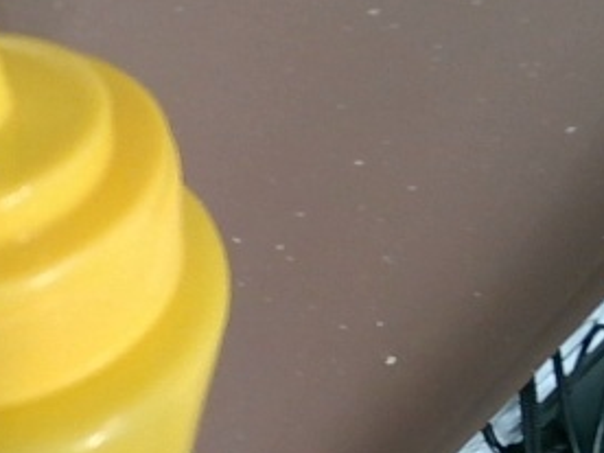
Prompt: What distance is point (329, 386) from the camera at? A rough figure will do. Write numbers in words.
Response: Thirty-seven centimetres

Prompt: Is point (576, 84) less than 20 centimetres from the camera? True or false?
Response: False

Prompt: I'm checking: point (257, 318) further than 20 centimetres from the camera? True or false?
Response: True

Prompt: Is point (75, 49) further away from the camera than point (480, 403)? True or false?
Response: False

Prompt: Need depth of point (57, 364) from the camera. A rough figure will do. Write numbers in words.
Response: Seven centimetres

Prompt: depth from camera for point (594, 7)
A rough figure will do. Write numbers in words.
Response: Twenty-eight centimetres

